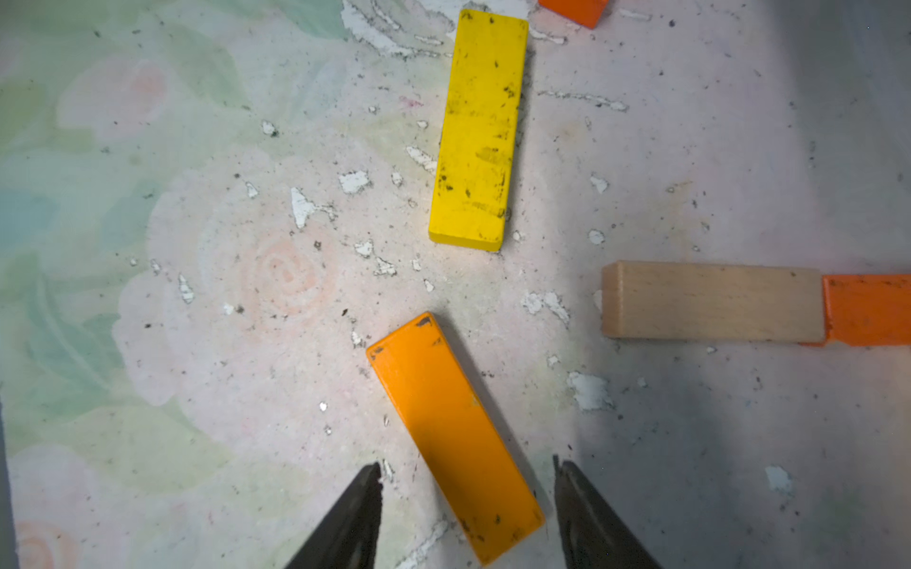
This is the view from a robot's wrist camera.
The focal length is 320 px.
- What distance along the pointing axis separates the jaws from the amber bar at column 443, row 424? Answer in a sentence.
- The approach-axis offset between the TCP and the amber bar at column 443, row 424 is 2.6 centimeters.
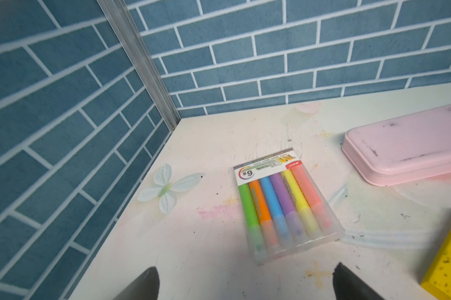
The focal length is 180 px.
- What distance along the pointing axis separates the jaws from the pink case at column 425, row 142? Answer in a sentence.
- The approach-axis offset between the TCP and the pink case at column 425, row 142 is 14.3 centimeters.
